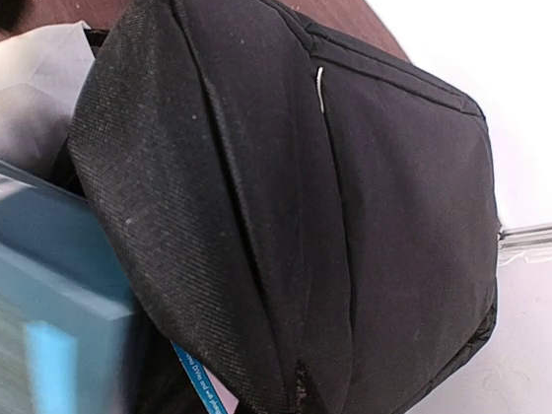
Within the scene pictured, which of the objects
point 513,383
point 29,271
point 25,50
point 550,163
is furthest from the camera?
point 550,163

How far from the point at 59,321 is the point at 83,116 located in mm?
64

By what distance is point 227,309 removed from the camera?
3.43 inches

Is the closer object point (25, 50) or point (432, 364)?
point (25, 50)

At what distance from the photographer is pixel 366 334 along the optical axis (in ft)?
0.735

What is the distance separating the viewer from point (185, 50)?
0.120 m

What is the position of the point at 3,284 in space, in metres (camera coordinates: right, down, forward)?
(-0.067, 0.020, 0.062)

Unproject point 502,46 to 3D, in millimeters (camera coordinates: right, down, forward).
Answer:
(318, -222, 356)

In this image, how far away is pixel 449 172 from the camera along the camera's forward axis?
0.297 metres

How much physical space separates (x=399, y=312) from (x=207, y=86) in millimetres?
217

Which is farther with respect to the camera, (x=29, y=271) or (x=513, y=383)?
(x=513, y=383)

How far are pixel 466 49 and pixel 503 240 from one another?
0.353 m

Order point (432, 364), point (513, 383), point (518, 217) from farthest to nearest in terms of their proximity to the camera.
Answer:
point (518, 217) > point (513, 383) > point (432, 364)

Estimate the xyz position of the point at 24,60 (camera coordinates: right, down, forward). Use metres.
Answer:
(-0.191, -0.109, 0.186)

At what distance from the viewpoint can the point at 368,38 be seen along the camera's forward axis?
42.4cm

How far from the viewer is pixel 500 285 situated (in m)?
0.476

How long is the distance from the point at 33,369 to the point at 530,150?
0.589 m

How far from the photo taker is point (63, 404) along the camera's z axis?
7.0 cm

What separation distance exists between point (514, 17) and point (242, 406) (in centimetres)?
50.7

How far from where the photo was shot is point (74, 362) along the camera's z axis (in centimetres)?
6.8

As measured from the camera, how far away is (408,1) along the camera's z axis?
41.6cm

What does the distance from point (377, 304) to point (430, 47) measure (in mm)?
415

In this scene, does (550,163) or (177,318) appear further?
(550,163)
